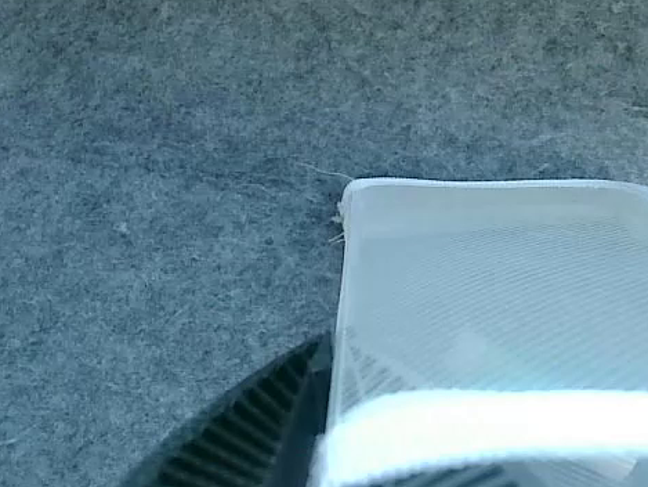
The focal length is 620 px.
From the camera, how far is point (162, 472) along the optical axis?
3.75 inches

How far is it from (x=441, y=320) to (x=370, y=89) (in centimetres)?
11.2

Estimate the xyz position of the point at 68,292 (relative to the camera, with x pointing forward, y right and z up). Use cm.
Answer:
(29.8, -11.9, -2.3)

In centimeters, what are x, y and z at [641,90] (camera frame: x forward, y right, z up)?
(27.1, 13.9, 6.7)

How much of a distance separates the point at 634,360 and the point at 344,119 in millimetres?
160

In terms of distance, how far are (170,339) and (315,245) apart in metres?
0.078

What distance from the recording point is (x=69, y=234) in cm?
30.2

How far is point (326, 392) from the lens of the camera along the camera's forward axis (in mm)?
130

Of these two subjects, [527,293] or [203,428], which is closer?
[203,428]

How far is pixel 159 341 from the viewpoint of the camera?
0.941 ft

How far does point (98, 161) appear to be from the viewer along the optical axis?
0.306 meters

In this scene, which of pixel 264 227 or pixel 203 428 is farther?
pixel 264 227

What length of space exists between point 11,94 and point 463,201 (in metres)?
0.227

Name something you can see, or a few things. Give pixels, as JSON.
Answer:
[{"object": "white mesh pouch", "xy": [560, 300]}]

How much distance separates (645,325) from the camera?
243mm

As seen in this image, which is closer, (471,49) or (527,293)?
(527,293)

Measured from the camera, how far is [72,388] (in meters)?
0.290

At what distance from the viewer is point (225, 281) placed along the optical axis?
0.286m
